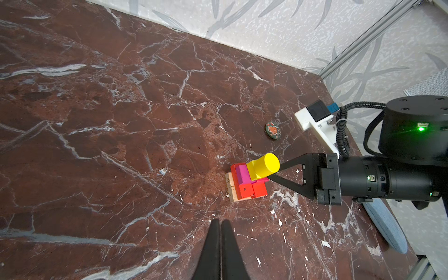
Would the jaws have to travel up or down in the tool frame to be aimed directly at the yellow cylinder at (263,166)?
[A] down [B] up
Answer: [A] down
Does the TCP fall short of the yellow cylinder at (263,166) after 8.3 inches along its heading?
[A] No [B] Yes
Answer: [A] No
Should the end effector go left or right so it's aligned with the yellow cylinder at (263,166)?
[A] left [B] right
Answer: [B] right
